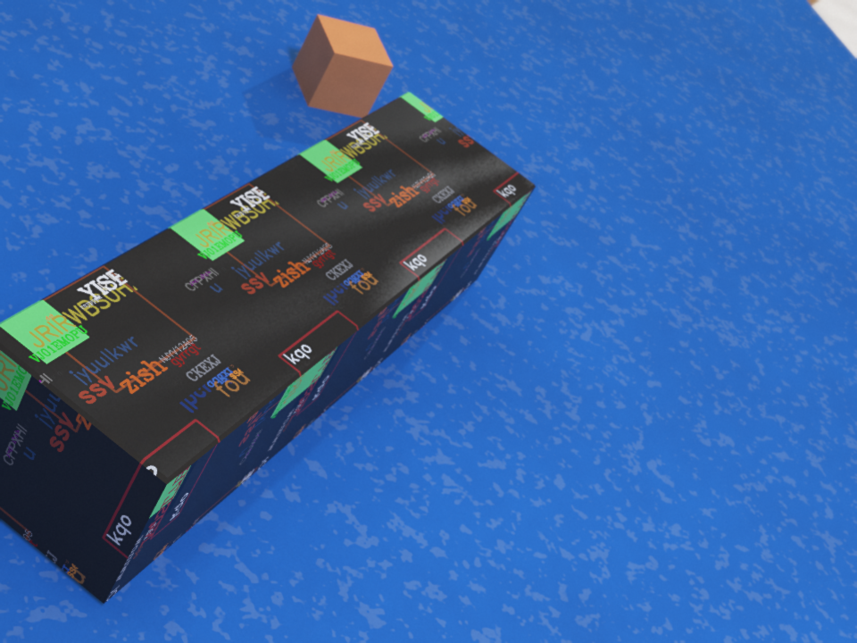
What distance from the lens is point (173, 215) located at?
1.425ft

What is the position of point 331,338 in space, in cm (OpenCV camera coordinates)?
(-2.3, 0.4, 35.6)

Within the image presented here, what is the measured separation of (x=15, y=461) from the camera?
316mm

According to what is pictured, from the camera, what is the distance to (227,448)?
32.5 cm

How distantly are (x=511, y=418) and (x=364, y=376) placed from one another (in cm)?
4.8

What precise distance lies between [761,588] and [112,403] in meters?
0.211

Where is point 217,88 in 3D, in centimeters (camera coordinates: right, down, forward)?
(-7.0, -7.7, 49.6)

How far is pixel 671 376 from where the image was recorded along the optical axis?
0.494 metres

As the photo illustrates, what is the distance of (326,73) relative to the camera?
0.507 m

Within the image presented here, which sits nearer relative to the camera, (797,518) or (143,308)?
(143,308)

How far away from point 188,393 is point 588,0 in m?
0.436

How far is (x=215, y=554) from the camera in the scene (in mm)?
347

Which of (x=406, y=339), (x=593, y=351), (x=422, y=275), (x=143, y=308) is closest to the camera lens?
(x=143, y=308)

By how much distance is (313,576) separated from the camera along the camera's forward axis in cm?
35.6

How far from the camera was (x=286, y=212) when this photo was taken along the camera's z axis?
0.386 m

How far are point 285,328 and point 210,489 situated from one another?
4.2cm

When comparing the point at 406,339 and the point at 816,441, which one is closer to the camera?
the point at 406,339
